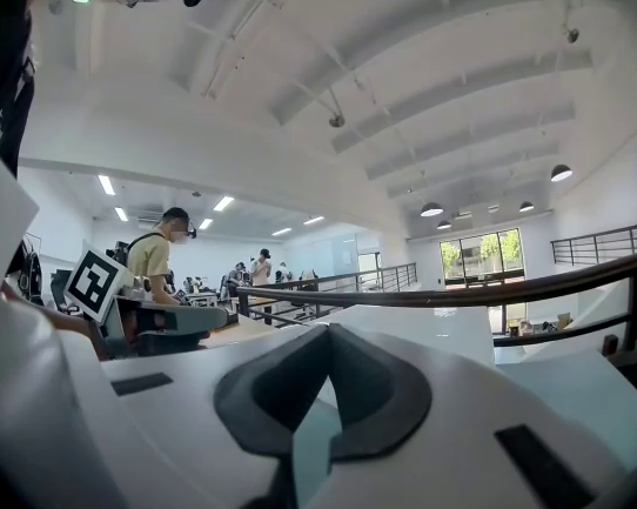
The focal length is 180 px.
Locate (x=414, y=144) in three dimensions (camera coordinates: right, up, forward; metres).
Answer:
(2.337, 2.696, 3.530)

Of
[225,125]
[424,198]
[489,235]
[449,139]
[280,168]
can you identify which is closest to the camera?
[225,125]

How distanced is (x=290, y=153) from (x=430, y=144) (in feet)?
11.475

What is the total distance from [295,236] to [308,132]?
12.039 ft

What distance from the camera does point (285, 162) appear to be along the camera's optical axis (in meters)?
2.781

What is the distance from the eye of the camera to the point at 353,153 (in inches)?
155.87

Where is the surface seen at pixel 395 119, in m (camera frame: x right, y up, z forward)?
(1.466, 2.597, 2.693)

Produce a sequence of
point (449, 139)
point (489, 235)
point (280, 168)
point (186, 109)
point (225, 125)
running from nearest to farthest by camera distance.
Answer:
point (186, 109) → point (225, 125) → point (280, 168) → point (449, 139) → point (489, 235)

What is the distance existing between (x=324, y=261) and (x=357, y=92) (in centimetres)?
473.5

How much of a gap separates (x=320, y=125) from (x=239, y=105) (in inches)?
62.91

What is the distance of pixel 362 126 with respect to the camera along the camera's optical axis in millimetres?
3119

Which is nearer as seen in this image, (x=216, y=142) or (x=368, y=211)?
(x=216, y=142)

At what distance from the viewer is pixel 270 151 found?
2573mm

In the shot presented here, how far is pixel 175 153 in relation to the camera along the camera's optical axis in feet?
5.134

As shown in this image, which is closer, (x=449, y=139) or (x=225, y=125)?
(x=225, y=125)

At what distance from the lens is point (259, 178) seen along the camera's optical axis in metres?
2.405

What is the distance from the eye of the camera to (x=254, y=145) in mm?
2351

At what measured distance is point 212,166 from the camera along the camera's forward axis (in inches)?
74.71

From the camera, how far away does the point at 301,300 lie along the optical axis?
1.277m

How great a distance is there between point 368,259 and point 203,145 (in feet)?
16.662

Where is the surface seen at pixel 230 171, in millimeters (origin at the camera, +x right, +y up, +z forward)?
(-1175, 1090, 2089)

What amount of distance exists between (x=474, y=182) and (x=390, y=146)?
350.0 cm
